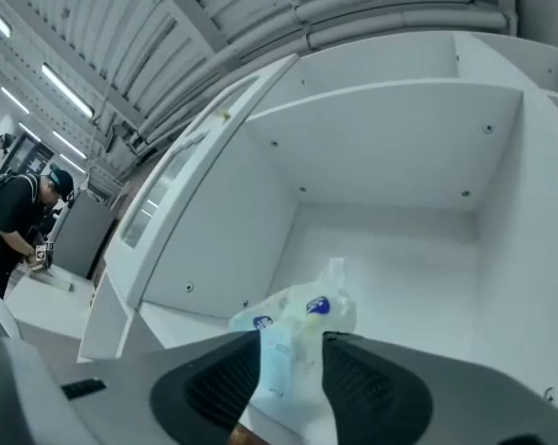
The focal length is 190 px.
what is distance of the point at (185, 312) to the camera
Give it in inches.
8.9
For this image, is the camera closer to the point at (116, 216) or not, when compared with the point at (226, 186)? Answer yes or no.
No
How far from the camera would you say the point at (267, 114) is, in inches?
10.3
does the point at (351, 252) exceed 9 inches in distance from the camera
Answer yes or no.
Yes
Please give distance of the point at (226, 186) from the point at (267, 114). Give it in inches.
4.9
Estimate the distance from the camera to the point at (428, 329). Give it in inches.
7.9
If I drew a straight line from the point at (116, 216) to the point at (351, 252), how long would it be, in inches?
109.0
How far off is the point at (427, 238) from whoever took this picture, in inches?
10.5
